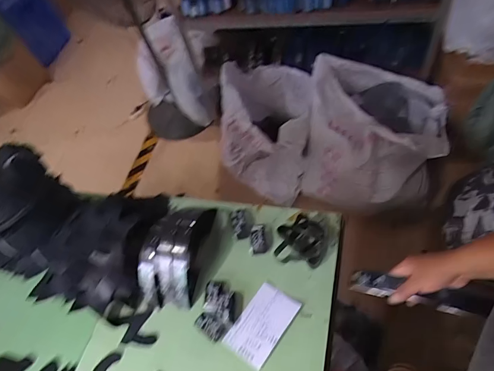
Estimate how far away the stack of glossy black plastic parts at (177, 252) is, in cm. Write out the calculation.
Edges: (198, 208), (155, 306)
True size ≈ 25.4 cm
Size in the image = √((198 - 155)² + (306 - 208)²) = 107 px
Focal length ≈ 340 px
Distance from the camera = focal length · true size / size in the image = 340 · 25.4 / 107 = 80.7 cm
